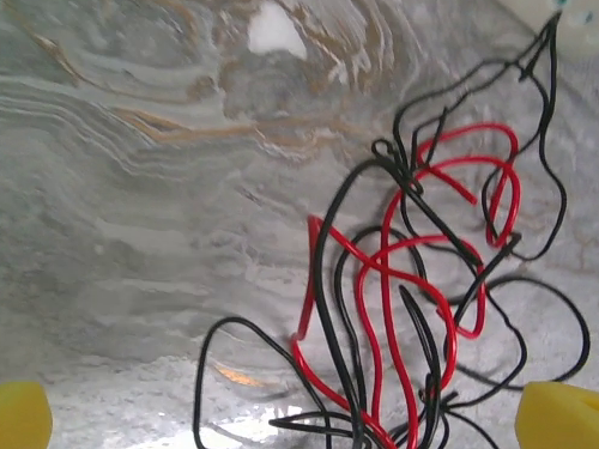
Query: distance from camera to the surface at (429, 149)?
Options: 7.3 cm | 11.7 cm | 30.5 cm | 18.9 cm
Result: 18.9 cm
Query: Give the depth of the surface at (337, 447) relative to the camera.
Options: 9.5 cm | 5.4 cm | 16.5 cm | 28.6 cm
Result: 16.5 cm
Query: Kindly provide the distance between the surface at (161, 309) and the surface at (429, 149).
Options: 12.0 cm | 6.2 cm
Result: 12.0 cm
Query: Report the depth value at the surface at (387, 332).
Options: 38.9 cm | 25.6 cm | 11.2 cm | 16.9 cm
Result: 16.9 cm
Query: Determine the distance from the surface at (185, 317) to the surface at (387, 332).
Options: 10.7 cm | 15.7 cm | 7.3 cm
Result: 7.3 cm
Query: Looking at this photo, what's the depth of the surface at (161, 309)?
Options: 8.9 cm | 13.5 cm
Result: 13.5 cm
